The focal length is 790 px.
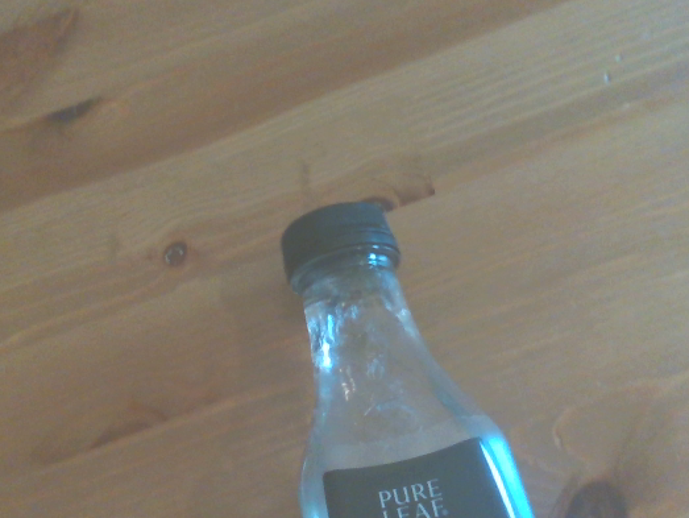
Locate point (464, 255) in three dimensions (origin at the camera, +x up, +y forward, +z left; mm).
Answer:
(2, 310, -46)

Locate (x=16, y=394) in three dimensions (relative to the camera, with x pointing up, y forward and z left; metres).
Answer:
(-0.052, 0.301, 0.125)

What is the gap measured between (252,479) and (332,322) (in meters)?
0.07

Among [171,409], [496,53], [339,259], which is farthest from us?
[496,53]

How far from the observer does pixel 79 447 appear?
293 millimetres

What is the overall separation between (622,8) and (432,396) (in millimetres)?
204

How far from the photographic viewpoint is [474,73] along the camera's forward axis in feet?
1.10

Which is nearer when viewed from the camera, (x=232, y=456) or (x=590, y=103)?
(x=232, y=456)

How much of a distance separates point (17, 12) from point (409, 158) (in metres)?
0.19

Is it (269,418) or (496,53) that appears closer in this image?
(269,418)

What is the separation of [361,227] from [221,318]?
0.07 m

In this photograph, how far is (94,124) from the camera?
336 millimetres

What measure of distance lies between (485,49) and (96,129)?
0.17m

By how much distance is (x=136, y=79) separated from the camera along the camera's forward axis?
1.122ft

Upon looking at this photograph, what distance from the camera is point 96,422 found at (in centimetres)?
29.6

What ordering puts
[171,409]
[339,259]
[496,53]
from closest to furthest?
[339,259] < [171,409] < [496,53]

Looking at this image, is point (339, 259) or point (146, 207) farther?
point (146, 207)

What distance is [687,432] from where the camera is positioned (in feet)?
0.94

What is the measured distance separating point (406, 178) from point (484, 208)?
33 mm

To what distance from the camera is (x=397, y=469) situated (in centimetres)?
21.1

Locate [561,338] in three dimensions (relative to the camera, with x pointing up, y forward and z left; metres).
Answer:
(-0.029, 0.298, -0.080)

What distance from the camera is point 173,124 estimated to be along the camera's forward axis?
1.096 ft

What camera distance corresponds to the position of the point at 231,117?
33.4 cm
